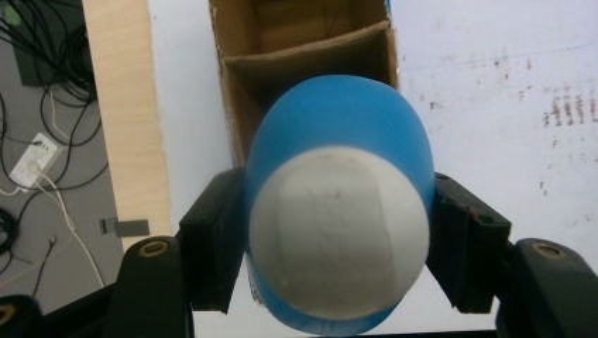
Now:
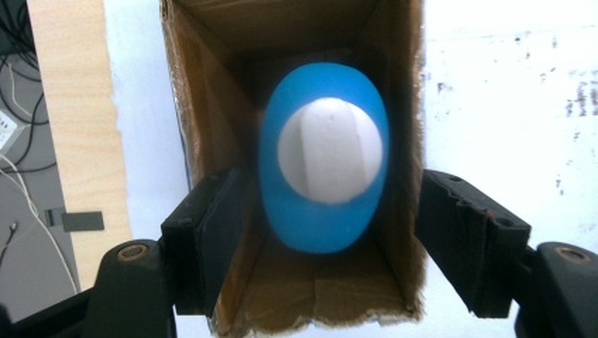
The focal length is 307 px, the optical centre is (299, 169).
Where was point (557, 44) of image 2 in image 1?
[532, 66]
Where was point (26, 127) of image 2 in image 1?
[64, 148]
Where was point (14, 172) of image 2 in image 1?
[54, 190]
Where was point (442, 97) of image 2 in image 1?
[434, 114]
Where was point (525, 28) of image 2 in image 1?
[502, 54]
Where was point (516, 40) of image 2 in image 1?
[496, 64]
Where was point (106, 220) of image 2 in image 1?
[151, 227]
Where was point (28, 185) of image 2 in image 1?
[66, 201]
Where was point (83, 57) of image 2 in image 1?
[134, 91]
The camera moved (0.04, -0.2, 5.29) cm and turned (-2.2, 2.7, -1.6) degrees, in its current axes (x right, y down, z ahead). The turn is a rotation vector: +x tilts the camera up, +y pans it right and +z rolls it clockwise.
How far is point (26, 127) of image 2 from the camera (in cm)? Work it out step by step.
In image 1: (64, 148)
Lens distortion: small
Corrected for the turn = (64, 148) rotated by (2.2, -2.7, 1.6) degrees = (40, 128)
Shift in x = 40 − 26 = 14 px
Pixels from centre = 40 − 299 = -259 px
Depth = (focal length × move right − pixels from centre × move ahead) / shift = (307 × 0.04 − (-259) × 5.29) / 14 = (12.28 − (-1370.11)) / 14 = 1382.39 / 14 = 98.7 cm
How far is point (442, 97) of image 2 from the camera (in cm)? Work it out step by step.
In image 1: (434, 114)
Lens distortion: small
Corrected for the turn = (434, 114) rotated by (2.2, -2.7, 1.6) degrees = (420, 106)
Shift in x = 420 − 442 = -22 px
Pixels from centre = 420 − 299 = 121 px
Depth = (focal length × move right − pixels from centre × move ahead) / shift = (307 × 0.04 − 121 × 5.29) / (-22) = (12.28 − 640.09) / (-22) = -627.81 / (-22) = 28.5 cm
